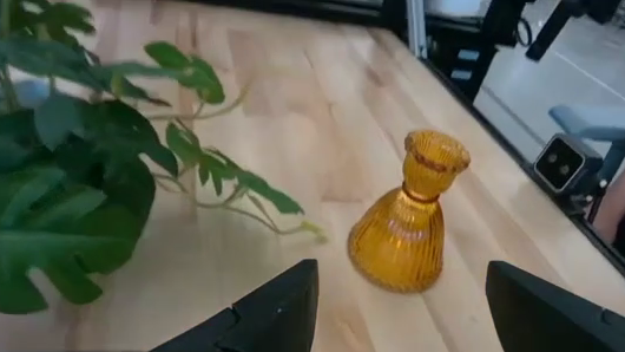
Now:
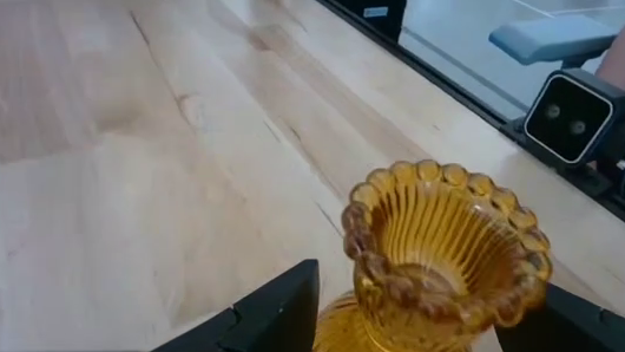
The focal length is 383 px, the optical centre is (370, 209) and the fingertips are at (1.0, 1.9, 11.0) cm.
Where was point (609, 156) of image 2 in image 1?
[582, 192]
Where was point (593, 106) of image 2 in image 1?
[574, 158]
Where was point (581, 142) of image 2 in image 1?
[565, 179]
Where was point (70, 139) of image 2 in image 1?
[273, 111]
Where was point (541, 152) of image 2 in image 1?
[542, 183]
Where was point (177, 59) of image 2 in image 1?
[329, 82]
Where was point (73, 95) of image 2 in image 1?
[275, 89]
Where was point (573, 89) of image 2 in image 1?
[565, 146]
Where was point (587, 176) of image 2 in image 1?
[569, 204]
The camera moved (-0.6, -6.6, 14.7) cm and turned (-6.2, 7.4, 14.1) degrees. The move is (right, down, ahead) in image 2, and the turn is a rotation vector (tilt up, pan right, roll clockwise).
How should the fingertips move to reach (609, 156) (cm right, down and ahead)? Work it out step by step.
Same point in image 1: (582, 192)
Lens distortion: small
Corrected for the turn = (582, 192) rotated by (6.2, -7.4, -14.1) degrees = (510, 109)
Disparity in x = 510 - 609 = -99 px
Pixels from centre = 510 - 370 = 140 px
Depth = (focal length * move right - pixels from centre * move ahead) / disparity = (383 * (-0.6) - 140 * 14.7) / (-99) = (-229.8 - 2058) / (-99) = -2287.8 / (-99) = 23.1 cm
Right of the camera ≈ 14.6 cm
Down from the camera ≈ -3.2 cm
From the fingertips = (right, down, depth) - fingertips = (14.6, -3.2, 23.1) - (1.0, 1.9, 11.0) = (13.6, -5.1, 12.1) cm
Is that point where the fingertips would close? no
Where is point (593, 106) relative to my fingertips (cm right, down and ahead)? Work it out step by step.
Same point in image 1: (574, 158)
Lens distortion: small
Corrected for the turn = (574, 158) rotated by (6.2, -7.4, -14.1) degrees = (497, 78)
Disparity in x = 497 - 593 = -96 px
Pixels from centre = 497 - 370 = 127 px
Depth = (focal length * move right - pixels from centre * move ahead) / disparity = (383 * (-0.6) - 127 * 14.7) / (-96) = (-229.8 - 1866.9) / (-96) = -2096.7 / (-96) = 21.8 cm
Right of the camera = (x - centre x) * depth / focal length = (593 - 370) * 21.8 / 383 = 12.7 cm
Down from the camera = (y - centre y) * depth / focal length = (106 - 209) * 21.8 / 383 = -5.9 cm
From the fingertips = (right, down, depth) - fingertips = (12.7, -5.9, 21.8) - (1.0, 1.9, 11.0) = (11.7, -7.8, 10.8) cm
Is that point where the fingertips would close? no
